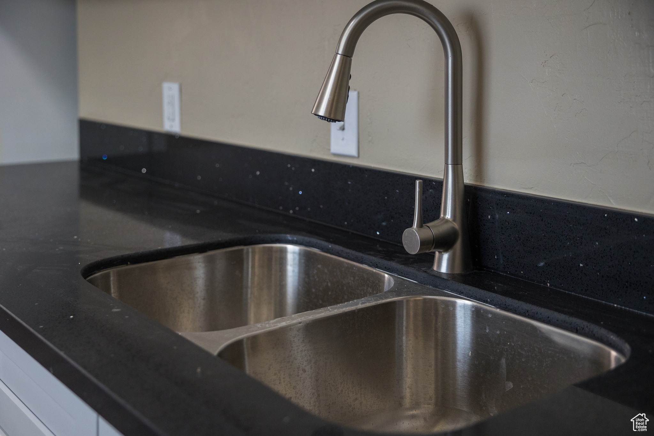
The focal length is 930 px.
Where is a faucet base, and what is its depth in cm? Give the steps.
Location: (459, 219)
Edges: (454, 165), (455, 272)
Apparent size = √((455 - 454)² + (272 - 165)²) = 107 px
True size ≈ 15.7 cm
Depth = focal length · true size / apparent size = 930 · 15.7 / 107 = 136.5 cm
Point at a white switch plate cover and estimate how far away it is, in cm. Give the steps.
Location: (347, 129)
Edges: (343, 155), (354, 91)
Apparent size = √((354 - 343)² + (155 - 91)²) = 65 px
True size ≈ 11.3 cm
Depth = focal length · true size / apparent size = 930 · 11.3 / 65 = 161.7 cm
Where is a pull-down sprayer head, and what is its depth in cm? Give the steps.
Location: (334, 91)
Edges: (326, 120), (343, 55)
Apparent size = √((343 - 326)² + (120 - 55)²) = 67 px
True size ≈ 9.3 cm
Depth = focal length · true size / apparent size = 930 · 9.3 / 67 = 129.1 cm
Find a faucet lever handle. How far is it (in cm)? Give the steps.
Location: (418, 230)
Edges: (416, 254), (418, 180)
Apparent size = √((418 - 416)² + (254 - 180)²) = 74 px
True size ≈ 10.5 cm
Depth = focal length · true size / apparent size = 930 · 10.5 / 74 = 132.0 cm
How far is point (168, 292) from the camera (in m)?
1.534
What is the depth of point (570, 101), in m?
1.306
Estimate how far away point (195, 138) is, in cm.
200.6
